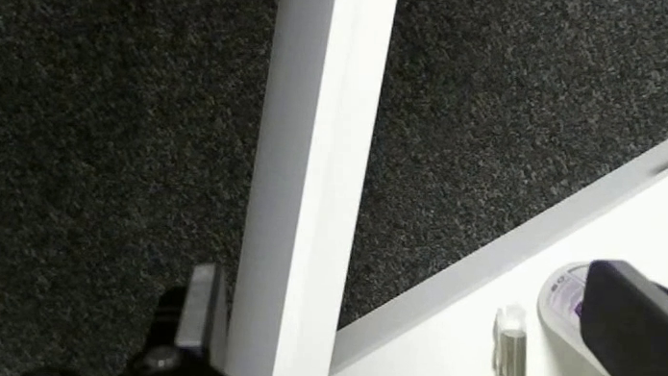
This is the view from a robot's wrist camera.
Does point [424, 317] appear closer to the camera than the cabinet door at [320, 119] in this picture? no
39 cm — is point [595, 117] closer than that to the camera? no
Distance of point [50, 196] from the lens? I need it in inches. Point [50, 196] sits about 32.0 in away.
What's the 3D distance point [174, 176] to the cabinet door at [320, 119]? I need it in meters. approx 0.666 m
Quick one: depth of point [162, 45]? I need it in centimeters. Its depth is about 79.7 cm.
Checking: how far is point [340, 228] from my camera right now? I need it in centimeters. Depth: 20.0 cm.
